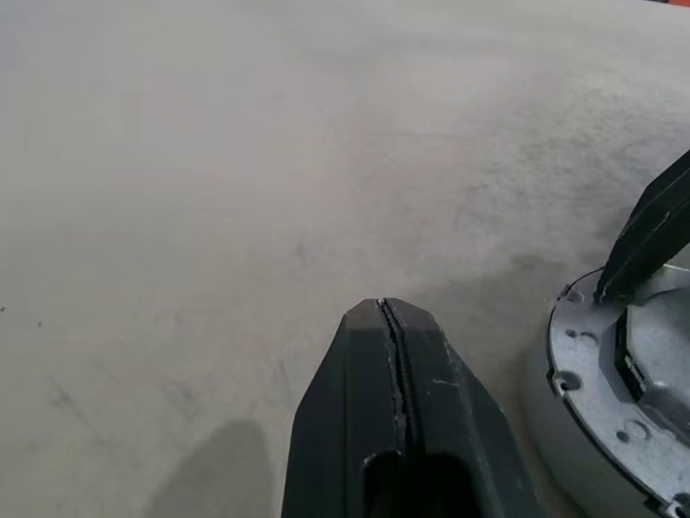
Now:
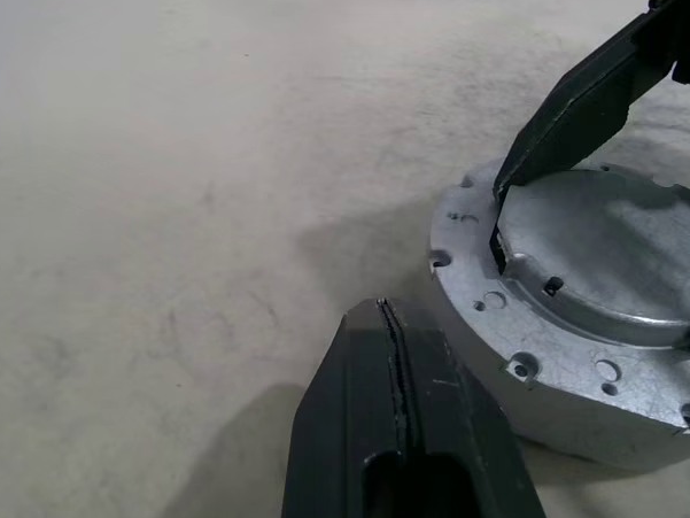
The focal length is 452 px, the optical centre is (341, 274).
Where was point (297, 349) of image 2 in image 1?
hidden
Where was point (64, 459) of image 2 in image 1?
[203, 498]
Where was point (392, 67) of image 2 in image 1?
[457, 123]
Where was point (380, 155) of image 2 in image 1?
[456, 213]
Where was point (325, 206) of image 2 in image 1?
[410, 262]
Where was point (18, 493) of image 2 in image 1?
out of view
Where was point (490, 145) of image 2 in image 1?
[559, 205]
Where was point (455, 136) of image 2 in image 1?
[524, 195]
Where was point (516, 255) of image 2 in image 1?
moved
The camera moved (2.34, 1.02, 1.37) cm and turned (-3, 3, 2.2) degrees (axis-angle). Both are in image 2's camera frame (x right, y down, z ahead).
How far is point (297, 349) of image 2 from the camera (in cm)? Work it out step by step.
In image 1: hidden, so can't triangulate
Depth ≈ 12.2 cm
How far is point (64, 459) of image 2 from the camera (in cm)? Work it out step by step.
In image 1: (203, 498)
Lens distortion: small
Without the rotation = (203, 498) rotated by (3, -3, -2.2) degrees = (189, 478)
Parallax in x = 189 − 64 = 125 px
Pixels from centre = 189 − 341 = -152 px
Depth = (focal length × move right − pixels from centre × move ahead) ÷ parallax = (452 × 2.34 − (-152) × 1.37) ÷ 125 = (1057.68 − (-208.24)) ÷ 125 = 1265.92 ÷ 125 = 10.1 cm
